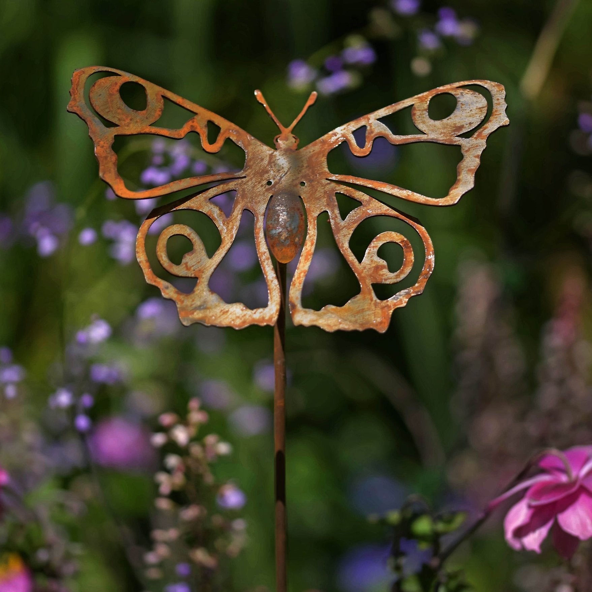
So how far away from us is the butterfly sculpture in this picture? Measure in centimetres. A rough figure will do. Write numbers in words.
Thirty-eight centimetres
